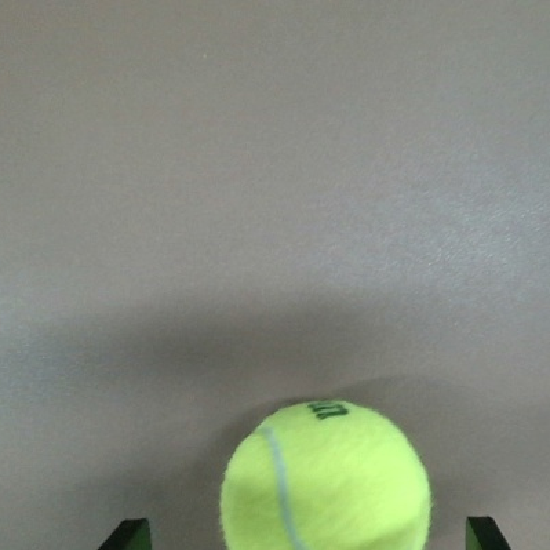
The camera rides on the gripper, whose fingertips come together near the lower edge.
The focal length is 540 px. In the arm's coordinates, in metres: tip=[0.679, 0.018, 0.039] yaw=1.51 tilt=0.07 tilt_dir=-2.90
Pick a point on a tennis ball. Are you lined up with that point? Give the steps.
Tennis ball: pixel (327, 502)
Going straight down, the gripper lands at: (308, 527)
Gap right in the image ≈ 0.007 m
Gap up in the image ≈ 0.014 m
Image right, in the arm's axes = (cos(yaw), sin(yaw)) = (cos(1.51), sin(1.51)) = (0.061, 0.998)
Image up, in the arm's axes = (-sin(yaw), cos(yaw)) = (-0.998, 0.061)
Move = gap right · image right + gap up · image up = 0.007 · (0.061, 0.998) + 0.014 · (-0.998, 0.061) = (-0.014, 0.008) m
New position = tip + move = (0.679, 0.018) + (-0.014, 0.008) = (0.665, 0.026) m
Distance to move = √((-0.014)² + 0.008²) = 0.016 m
Lined up (within 0.02 m)? 0.016 < 0.02, so yes
